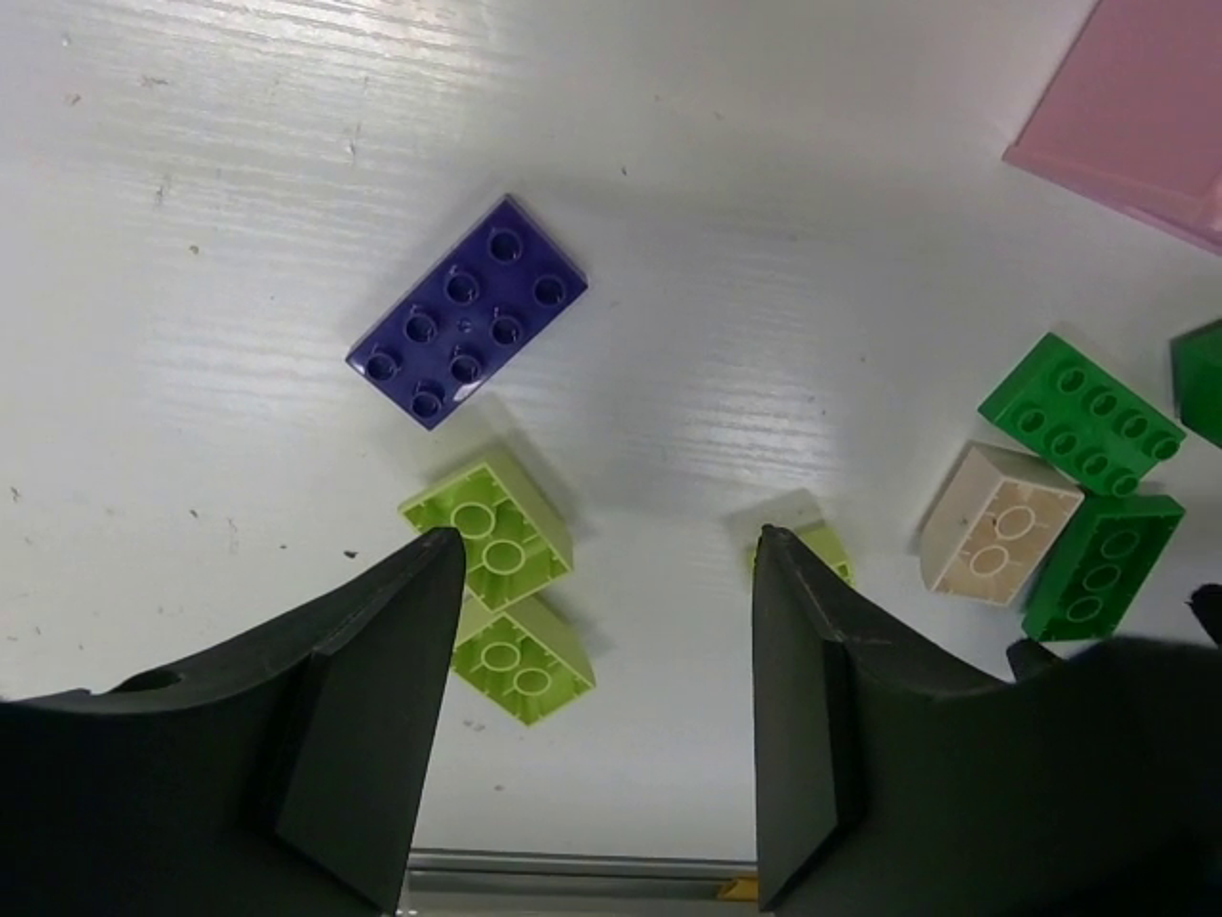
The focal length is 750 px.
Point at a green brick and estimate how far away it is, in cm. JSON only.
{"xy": [1058, 402], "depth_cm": 23.1}
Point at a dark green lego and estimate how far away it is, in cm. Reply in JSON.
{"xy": [1194, 352], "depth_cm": 22.7}
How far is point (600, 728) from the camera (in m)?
0.303
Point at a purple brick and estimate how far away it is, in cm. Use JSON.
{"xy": [506, 277], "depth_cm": 19.8}
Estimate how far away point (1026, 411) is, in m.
0.228
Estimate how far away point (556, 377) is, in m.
0.223
